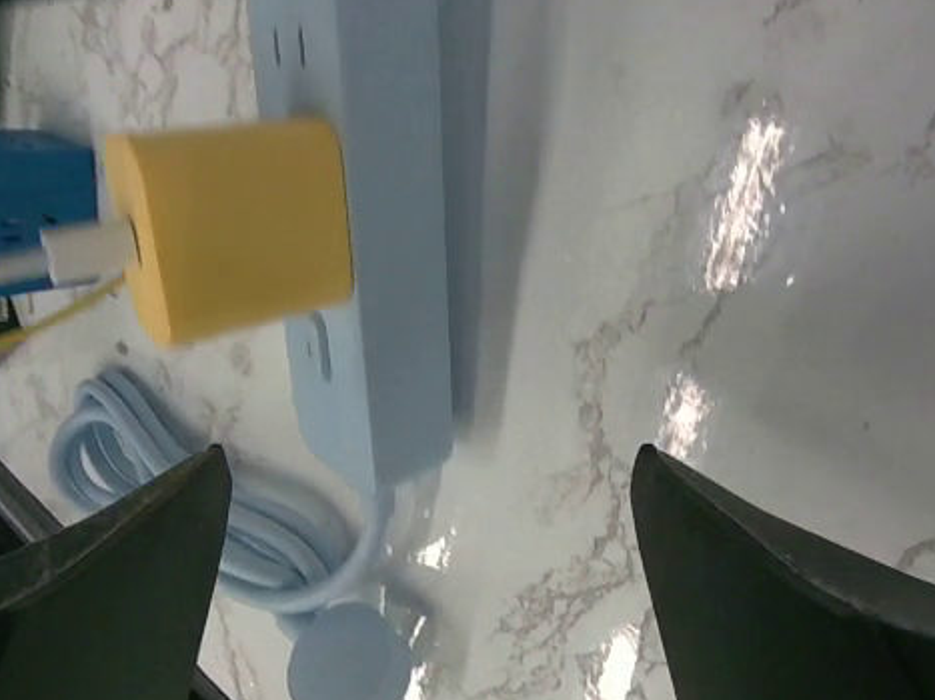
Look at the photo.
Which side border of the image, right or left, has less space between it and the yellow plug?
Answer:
left
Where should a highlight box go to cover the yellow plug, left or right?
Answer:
left
